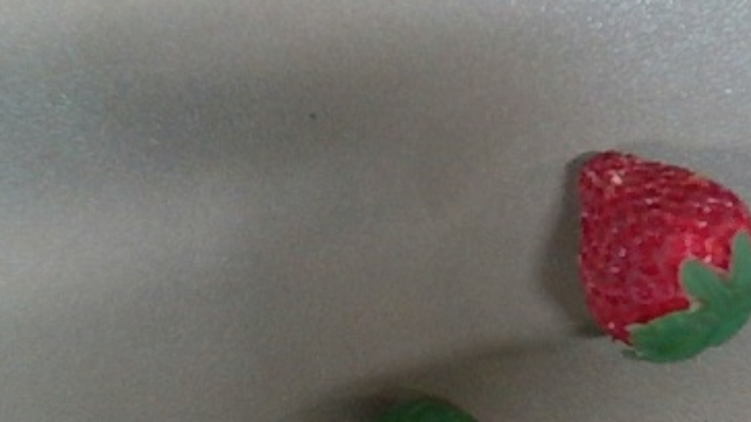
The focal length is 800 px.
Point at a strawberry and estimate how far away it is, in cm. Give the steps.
Location: (677, 267)
Opposite edges: (677, 166), (677, 358)
Size in pixels = 358 − 166 = 192 px
Actual size ≈ 3.2 cm
Depth = focal length × actual size ÷ size in pixels = 800 × 3.2 ÷ 192 = 13.3 cm
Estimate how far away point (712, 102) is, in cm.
14.3
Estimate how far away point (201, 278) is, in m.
0.15
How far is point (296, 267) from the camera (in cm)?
15.3
